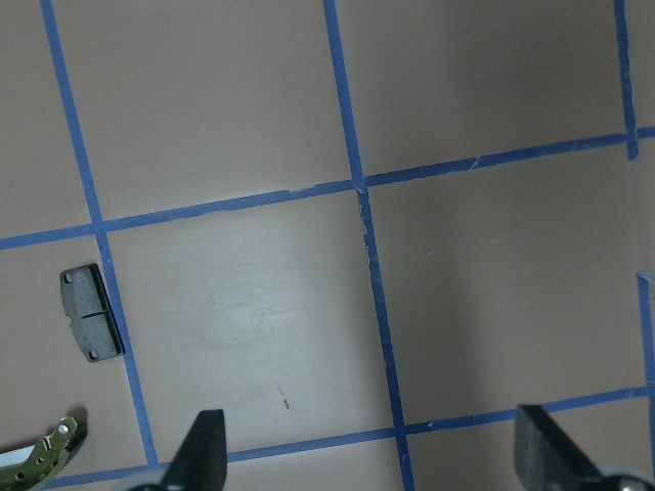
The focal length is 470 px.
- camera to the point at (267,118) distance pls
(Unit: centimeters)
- about 41.8 centimeters
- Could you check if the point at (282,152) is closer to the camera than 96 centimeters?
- yes
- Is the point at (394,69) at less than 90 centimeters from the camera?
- yes
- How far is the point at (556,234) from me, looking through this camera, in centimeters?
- about 42.8 centimeters
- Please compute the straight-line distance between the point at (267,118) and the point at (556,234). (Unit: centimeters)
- about 27.9 centimeters
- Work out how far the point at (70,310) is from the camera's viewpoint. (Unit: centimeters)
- about 43.7 centimeters
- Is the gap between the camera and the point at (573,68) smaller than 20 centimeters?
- no
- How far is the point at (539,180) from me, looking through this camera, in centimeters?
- about 42.2 centimeters
